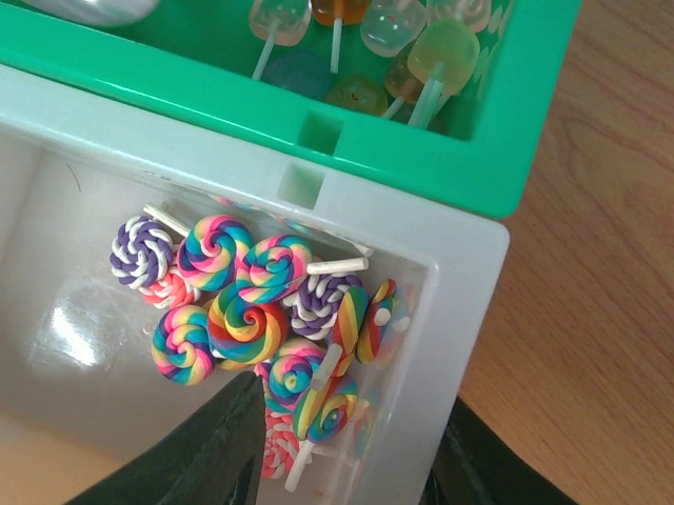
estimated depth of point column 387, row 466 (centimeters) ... 6.9
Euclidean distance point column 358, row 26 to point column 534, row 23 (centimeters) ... 8.2
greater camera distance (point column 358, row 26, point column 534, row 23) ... point column 358, row 26
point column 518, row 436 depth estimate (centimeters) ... 13.9
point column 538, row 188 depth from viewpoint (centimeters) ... 14.4
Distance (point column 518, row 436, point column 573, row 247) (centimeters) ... 6.7
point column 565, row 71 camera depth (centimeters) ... 14.5
